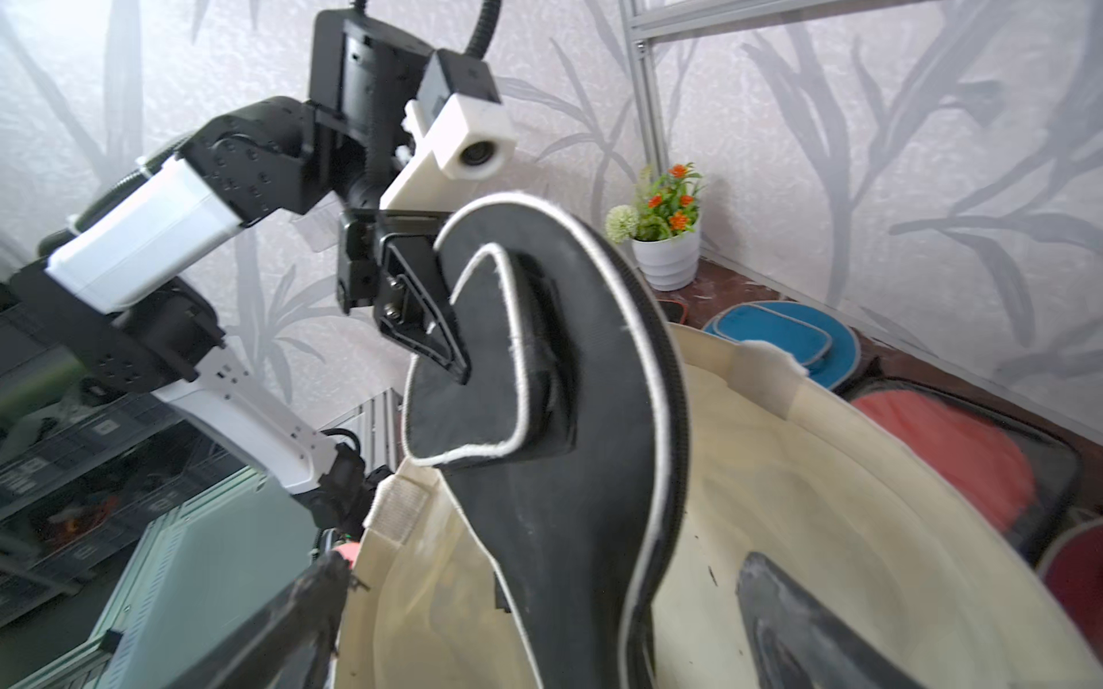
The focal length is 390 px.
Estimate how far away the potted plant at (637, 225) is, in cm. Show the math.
Physical span ≈ 15.5 cm
Endpoints: (605, 225), (696, 227)
Span in pixels = sqrt((696 - 605)^2 + (227 - 225)^2) = 91 px
Depth = focal length * physical span / span in pixels = 390 * 15.5 / 91 = 66.4 cm
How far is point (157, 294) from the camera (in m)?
0.363
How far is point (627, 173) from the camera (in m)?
0.826
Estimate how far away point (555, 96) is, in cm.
71.6
